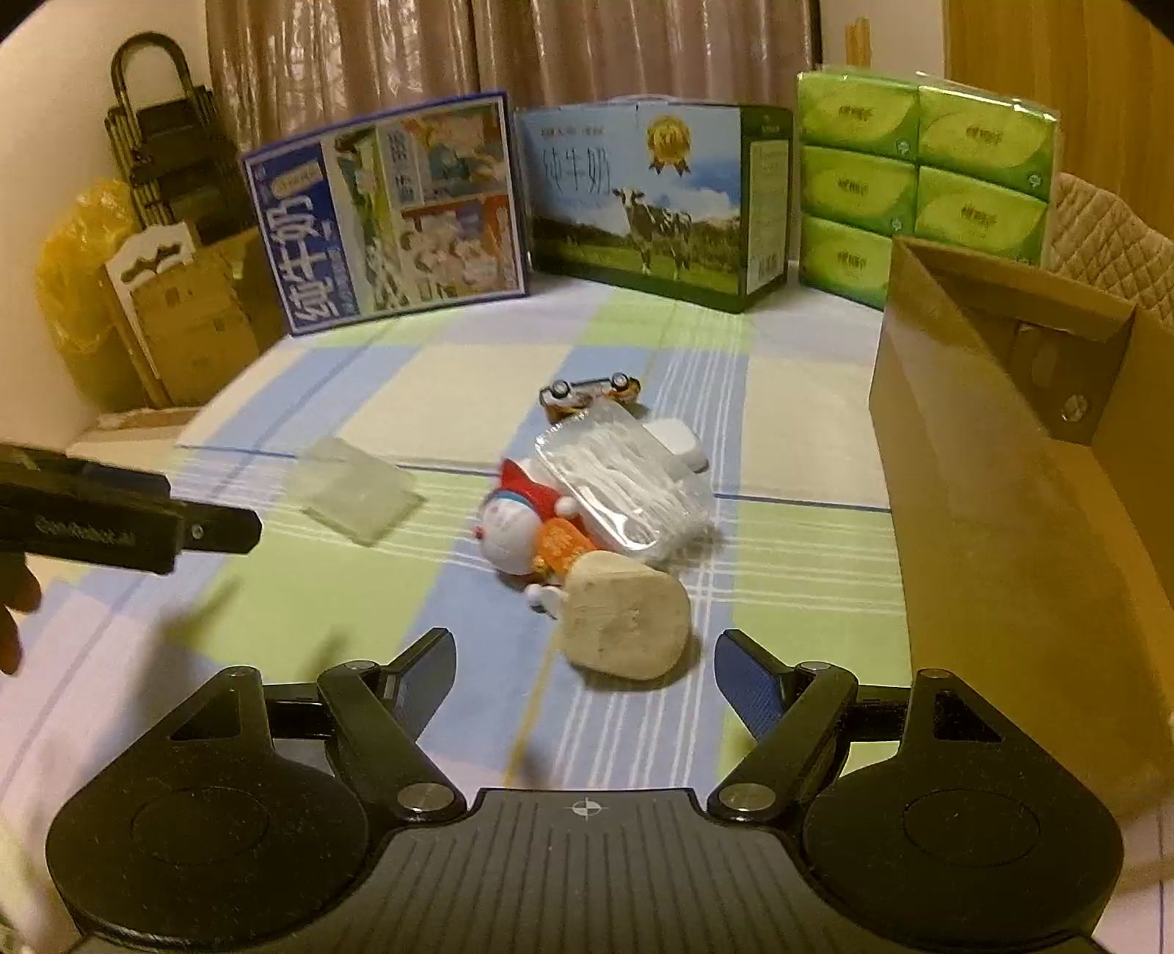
depth check: the open cardboard box vs the beige block, which is farther
Answer:
The beige block.
Estimate the beige block's real width, not how big it looks in the image. (in cm)
Answer:
5.3 cm.
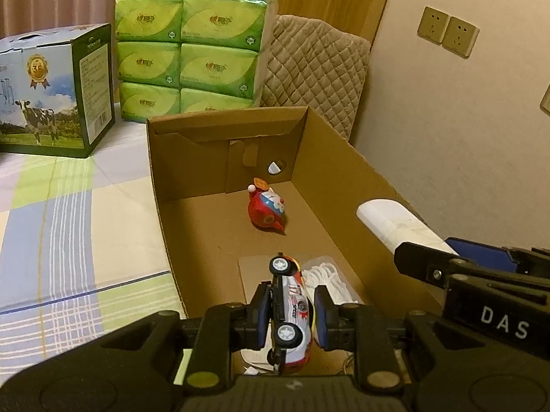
depth check: the toy car vs the red figurine, which is farther
Answer:
The red figurine.
Estimate the red figurine's real width, not how big it looks in the image. (in cm)
Answer:
4.5 cm.
